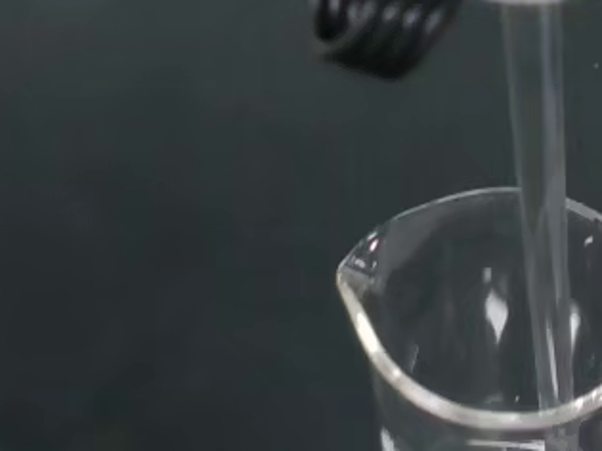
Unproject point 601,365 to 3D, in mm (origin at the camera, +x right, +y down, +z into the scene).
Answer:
(72, 34, 278)

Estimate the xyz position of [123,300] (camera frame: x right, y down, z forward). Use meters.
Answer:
(-0.060, 0.026, 0.398)

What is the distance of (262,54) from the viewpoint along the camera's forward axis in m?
0.47

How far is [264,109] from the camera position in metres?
0.45

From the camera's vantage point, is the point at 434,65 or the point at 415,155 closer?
the point at 415,155

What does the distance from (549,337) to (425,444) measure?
5.4 cm

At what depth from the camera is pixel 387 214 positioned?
408mm

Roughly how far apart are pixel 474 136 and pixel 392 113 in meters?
0.03

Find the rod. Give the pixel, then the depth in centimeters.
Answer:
(543,237), 27.7 centimeters

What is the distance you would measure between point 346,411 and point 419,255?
89 mm

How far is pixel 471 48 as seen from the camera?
461 mm

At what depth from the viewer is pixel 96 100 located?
46.9cm

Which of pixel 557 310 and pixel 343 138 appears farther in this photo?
pixel 343 138

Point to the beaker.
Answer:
(503, 408)

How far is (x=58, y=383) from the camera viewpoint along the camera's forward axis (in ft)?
1.24

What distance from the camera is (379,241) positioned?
0.921 ft

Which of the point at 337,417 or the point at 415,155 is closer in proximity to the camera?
the point at 337,417

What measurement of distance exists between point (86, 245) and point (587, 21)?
0.704 ft

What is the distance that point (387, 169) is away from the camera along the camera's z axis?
42.3cm
